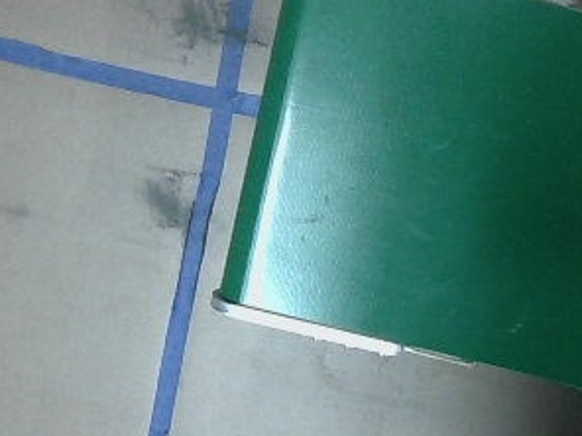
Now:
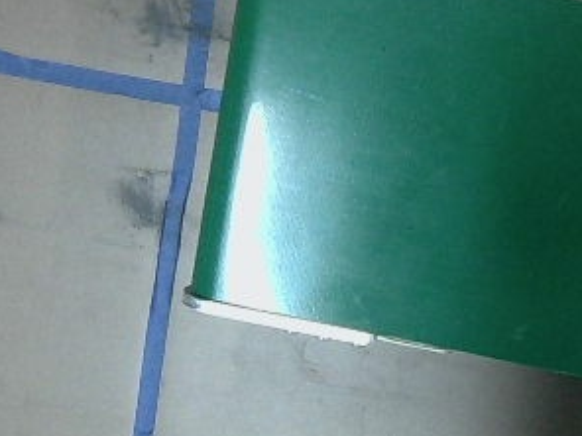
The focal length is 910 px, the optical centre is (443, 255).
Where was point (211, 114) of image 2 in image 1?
[244, 119]
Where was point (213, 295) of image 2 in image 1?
[241, 300]
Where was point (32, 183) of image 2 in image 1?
[59, 179]
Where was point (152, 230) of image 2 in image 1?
[177, 231]
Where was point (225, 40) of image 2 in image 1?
[261, 45]
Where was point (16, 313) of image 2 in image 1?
[37, 308]
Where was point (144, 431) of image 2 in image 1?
[159, 430]
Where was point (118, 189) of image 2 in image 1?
[146, 189]
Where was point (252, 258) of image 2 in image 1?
[283, 265]
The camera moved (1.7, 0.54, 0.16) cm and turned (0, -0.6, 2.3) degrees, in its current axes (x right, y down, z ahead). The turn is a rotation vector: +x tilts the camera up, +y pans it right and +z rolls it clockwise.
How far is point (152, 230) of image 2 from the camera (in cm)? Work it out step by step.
Match in image 1: (177, 231)
Lens distortion: small
Without the rotation = (177, 231) rotated by (0, 0.6, -2.3) degrees = (187, 242)
Shift in x = 187 - 152 = 35 px
Pixels from centre = 187 - 443 = -256 px
Depth = (focal length * move right - pixels from centre * move ahead) / shift = (910 * 1.7 - (-256) * 0.16) / 35 = (1547 - (-40.96)) / 35 = 1587.96 / 35 = 45.4 cm
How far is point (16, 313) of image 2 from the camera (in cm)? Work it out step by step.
Match in image 1: (37, 308)
Lens distortion: small
Without the rotation = (37, 308) rotated by (0, 0.6, -2.3) degrees = (51, 324)
Shift in x = 51 - 16 = 35 px
Pixels from centre = 51 - 443 = -392 px
Depth = (focal length * move right - pixels from centre * move ahead) / shift = (910 * 1.7 - (-392) * 0.16) / 35 = (1547 - (-62.72)) / 35 = 1609.72 / 35 = 46.0 cm
